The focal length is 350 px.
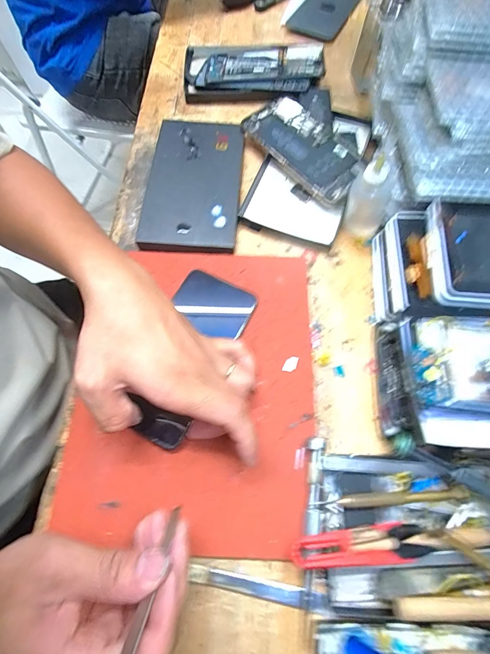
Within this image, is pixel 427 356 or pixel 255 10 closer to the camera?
pixel 427 356

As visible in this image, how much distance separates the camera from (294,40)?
45.6cm

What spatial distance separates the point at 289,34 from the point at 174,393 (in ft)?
1.72

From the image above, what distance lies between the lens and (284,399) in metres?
0.30

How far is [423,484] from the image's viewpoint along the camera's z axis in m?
0.28

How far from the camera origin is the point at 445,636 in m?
0.25

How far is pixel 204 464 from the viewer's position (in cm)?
28.7

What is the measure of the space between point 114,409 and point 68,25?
2.408 ft

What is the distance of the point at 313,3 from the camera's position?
502 millimetres

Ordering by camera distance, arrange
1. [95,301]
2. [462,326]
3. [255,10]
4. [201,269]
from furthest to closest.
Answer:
[255,10] > [201,269] > [462,326] > [95,301]

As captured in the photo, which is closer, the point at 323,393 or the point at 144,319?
the point at 144,319

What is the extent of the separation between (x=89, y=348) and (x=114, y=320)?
0.02 meters

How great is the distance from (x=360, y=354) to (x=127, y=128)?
2.572 feet

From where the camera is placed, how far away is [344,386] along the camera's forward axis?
1.029ft

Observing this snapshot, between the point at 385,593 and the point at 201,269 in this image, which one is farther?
the point at 201,269

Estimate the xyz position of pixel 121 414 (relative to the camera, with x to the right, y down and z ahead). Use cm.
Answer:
(-8.5, 5.8, 24.1)

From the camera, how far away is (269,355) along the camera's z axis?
1.036 ft

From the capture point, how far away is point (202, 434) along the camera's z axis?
28.4cm

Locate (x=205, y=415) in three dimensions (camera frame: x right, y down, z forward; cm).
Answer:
(-2.7, 5.8, 24.0)

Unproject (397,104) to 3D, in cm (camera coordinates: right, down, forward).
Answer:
(15.0, -21.9, 32.8)

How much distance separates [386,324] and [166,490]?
0.763 ft

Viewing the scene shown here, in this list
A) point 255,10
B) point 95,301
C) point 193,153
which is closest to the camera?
point 95,301

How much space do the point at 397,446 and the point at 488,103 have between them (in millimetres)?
278
